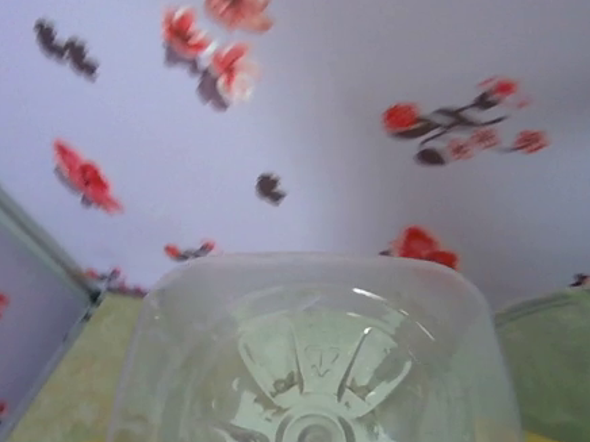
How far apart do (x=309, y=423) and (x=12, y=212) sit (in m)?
0.829

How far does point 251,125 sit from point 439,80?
178 mm

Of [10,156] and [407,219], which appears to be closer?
[407,219]

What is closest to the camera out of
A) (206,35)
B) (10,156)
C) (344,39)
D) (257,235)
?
(344,39)

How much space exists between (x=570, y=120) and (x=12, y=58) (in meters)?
0.520

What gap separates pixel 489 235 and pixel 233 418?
435 mm

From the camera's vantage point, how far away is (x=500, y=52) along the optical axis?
350 mm

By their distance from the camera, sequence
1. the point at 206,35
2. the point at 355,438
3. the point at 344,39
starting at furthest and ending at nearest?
1. the point at 206,35
2. the point at 344,39
3. the point at 355,438

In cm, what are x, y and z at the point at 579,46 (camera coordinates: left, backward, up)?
(-17.7, -32.8, 10.9)

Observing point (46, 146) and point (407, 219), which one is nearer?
point (407, 219)

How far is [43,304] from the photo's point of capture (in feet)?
2.825

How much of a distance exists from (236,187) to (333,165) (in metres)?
0.126

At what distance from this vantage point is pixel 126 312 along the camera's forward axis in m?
0.824

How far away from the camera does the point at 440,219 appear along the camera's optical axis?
48.2 cm

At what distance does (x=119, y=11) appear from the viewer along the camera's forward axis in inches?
17.63

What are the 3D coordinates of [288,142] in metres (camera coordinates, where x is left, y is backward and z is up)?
(0.005, -0.484, 0.071)

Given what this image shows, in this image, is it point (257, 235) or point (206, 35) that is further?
point (257, 235)

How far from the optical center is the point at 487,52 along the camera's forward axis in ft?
1.158

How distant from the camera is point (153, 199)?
2.094 feet

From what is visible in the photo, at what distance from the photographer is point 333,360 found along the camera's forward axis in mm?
84

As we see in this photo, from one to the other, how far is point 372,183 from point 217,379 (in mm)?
411

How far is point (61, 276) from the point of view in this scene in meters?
0.875

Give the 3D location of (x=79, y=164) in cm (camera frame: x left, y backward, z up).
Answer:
(26.1, -64.5, 6.8)
